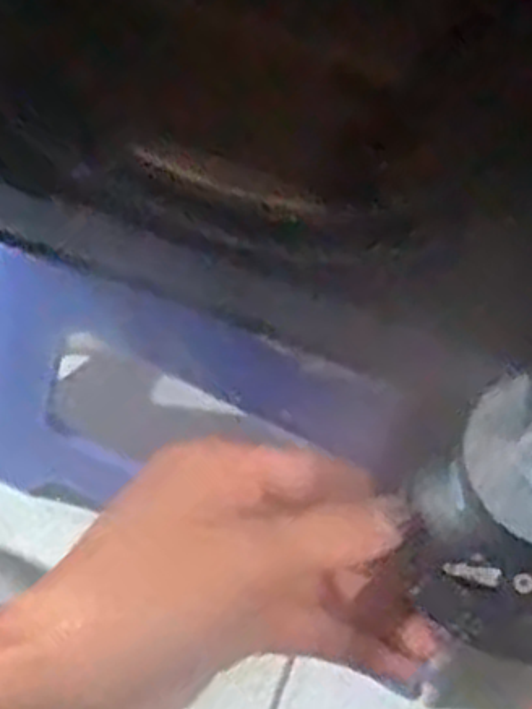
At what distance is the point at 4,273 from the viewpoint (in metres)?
0.545

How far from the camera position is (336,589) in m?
0.375

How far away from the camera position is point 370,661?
0.368 meters

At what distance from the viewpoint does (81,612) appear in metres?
0.313

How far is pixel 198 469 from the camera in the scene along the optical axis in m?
0.348

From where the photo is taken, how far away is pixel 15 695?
1.017 feet

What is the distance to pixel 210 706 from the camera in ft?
2.147

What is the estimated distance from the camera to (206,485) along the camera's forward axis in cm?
34.1

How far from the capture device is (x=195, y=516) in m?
0.325
